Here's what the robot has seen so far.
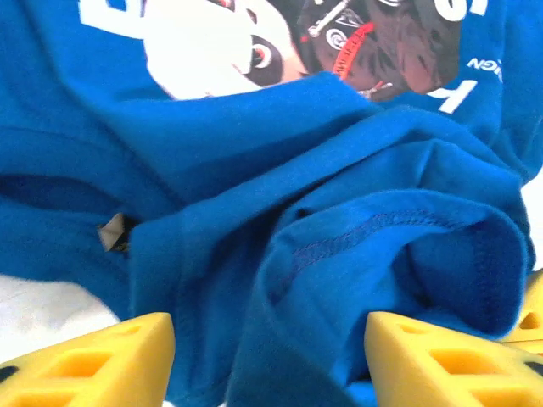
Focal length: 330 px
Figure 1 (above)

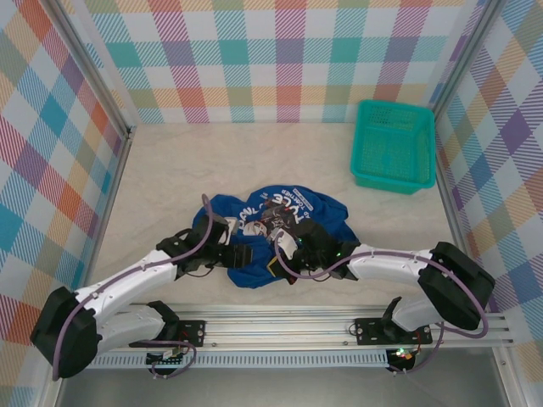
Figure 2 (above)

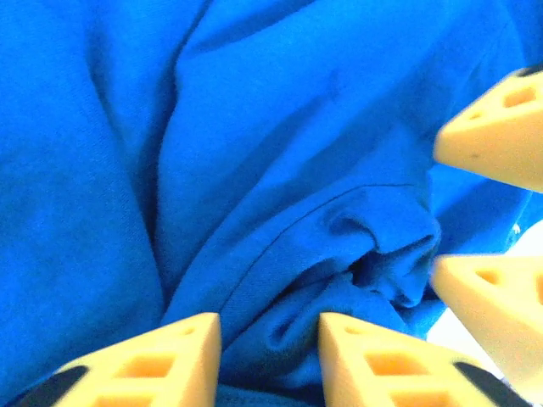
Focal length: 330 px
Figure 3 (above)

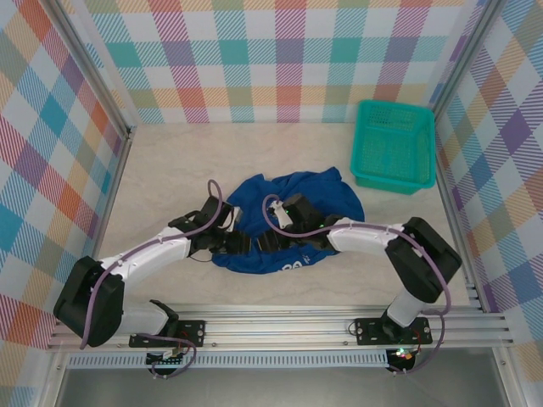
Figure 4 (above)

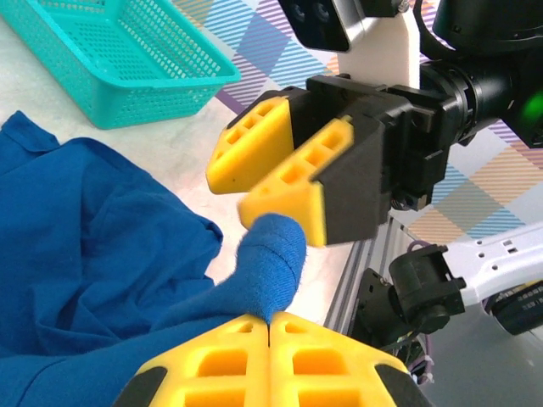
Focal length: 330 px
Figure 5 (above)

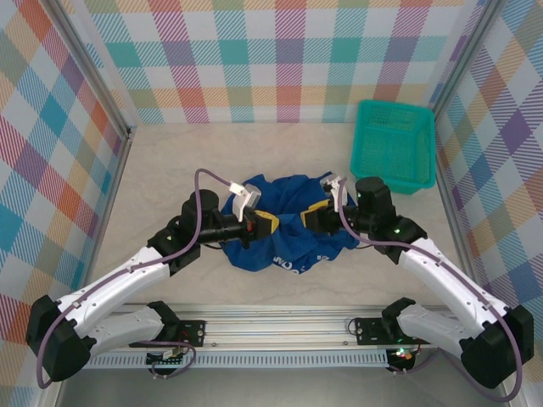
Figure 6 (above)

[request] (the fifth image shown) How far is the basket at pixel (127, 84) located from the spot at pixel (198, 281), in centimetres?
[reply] It's about 24.0 centimeters.
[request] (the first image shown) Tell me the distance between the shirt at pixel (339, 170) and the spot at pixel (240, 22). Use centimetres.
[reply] Close to 8.8 centimeters.
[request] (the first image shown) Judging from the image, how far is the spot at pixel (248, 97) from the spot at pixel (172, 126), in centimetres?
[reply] About 2.8 centimeters.
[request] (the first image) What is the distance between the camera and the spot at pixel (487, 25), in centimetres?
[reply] 18.7 centimeters, roughly.
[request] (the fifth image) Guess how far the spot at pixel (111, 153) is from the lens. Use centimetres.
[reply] The spot at pixel (111, 153) sits about 41.9 centimeters away.
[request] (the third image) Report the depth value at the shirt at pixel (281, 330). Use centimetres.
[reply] Roughly 9.3 centimeters.
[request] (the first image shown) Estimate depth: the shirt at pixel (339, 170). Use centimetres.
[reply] 12.1 centimeters or so.
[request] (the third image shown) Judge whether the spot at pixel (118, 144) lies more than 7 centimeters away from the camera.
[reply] Yes
